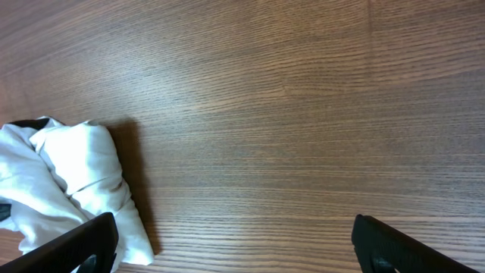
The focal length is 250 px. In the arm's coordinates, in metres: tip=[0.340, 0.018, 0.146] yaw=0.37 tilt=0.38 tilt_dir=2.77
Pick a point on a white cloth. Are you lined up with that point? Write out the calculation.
White cloth: pixel (63, 184)
Spot straight below the gripper: (286, 144)
Offset right in the image ≈ -0.251 m
Offset up in the image ≈ -0.056 m
Image right, in the arm's axes = (cos(yaw), sin(yaw)) = (cos(0.37), sin(0.37)) = (0.932, 0.362)
Image up, in the arm's axes = (-sin(yaw), cos(yaw)) = (-0.362, 0.932)
Move = offset right · image right + offset up · image up = -0.251 · (0.932, 0.362) + (-0.056) · (-0.362, 0.932) = (-0.214, -0.143) m
Goal = tip + move = (0.340, 0.018) + (-0.214, -0.143) = (0.126, -0.125) m
Distance to move = √((-0.214)² + (-0.143)²) = 0.257 m
Lined up (within 0.02 m)? 0.257 ≥ 0.02, so no
